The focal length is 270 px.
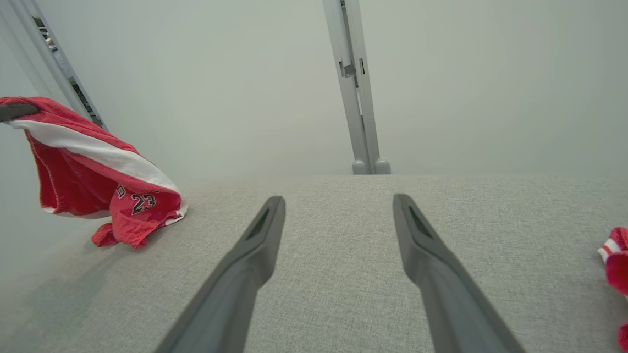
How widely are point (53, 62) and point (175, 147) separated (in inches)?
18.24

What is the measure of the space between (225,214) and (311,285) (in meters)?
0.210

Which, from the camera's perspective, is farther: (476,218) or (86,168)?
(86,168)

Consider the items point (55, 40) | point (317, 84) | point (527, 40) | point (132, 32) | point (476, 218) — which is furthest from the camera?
point (55, 40)

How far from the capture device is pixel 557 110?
530 millimetres

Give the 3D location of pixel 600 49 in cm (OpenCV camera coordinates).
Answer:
(53.3, -23.9, 45.6)

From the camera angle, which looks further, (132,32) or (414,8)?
(132,32)

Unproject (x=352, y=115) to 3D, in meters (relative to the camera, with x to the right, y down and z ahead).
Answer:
(0.104, -0.162, 0.722)

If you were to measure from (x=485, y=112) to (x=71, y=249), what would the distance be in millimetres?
843

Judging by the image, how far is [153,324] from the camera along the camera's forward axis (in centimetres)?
26.0

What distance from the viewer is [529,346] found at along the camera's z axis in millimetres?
160

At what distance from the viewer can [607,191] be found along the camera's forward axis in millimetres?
266

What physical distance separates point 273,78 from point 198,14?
26.0cm

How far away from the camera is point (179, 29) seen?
789 mm

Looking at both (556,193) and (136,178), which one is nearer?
(556,193)

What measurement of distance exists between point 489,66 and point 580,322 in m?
0.536

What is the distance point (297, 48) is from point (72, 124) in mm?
502

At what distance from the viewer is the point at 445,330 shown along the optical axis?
61mm

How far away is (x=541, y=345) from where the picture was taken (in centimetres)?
15.9

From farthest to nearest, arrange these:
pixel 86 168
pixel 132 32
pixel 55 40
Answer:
pixel 55 40 → pixel 132 32 → pixel 86 168

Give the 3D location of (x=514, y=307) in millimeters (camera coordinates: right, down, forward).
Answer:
(146, 95, 184)

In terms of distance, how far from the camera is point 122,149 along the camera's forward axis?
0.381 meters

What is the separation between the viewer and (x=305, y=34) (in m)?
0.664
